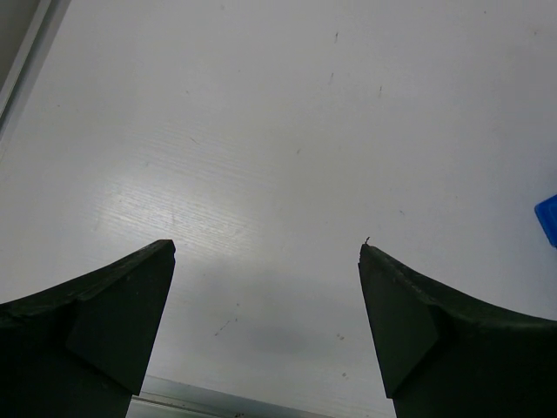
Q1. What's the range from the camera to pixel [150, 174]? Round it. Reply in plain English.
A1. Pixel [150, 174] sits about 36 centimeters away.

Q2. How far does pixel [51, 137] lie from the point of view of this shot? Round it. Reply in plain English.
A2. About 35 centimeters.

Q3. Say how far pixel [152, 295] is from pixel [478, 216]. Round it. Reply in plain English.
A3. I'd say 42 centimeters.

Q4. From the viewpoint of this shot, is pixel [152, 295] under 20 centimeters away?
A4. yes

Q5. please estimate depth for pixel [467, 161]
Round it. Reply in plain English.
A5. Depth: 43 centimeters.

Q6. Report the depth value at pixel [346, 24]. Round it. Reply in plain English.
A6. Its depth is about 43 centimeters.

